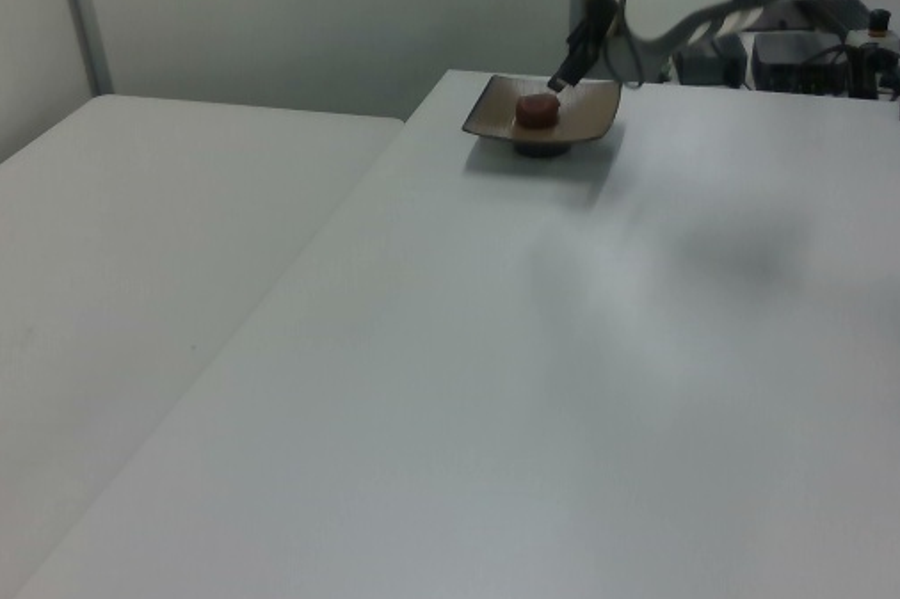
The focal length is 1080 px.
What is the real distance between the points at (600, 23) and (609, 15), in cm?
1.9
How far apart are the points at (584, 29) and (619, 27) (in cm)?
5.8
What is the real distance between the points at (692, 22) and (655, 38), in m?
0.05
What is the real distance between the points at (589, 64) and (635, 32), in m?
0.18
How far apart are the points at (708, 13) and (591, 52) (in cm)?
25.4
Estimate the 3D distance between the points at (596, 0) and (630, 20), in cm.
16.9
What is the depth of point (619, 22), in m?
1.38
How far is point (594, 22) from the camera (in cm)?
139.5
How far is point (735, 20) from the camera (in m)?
1.24
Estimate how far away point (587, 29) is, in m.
1.43
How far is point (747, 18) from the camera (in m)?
1.25
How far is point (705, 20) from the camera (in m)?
1.17
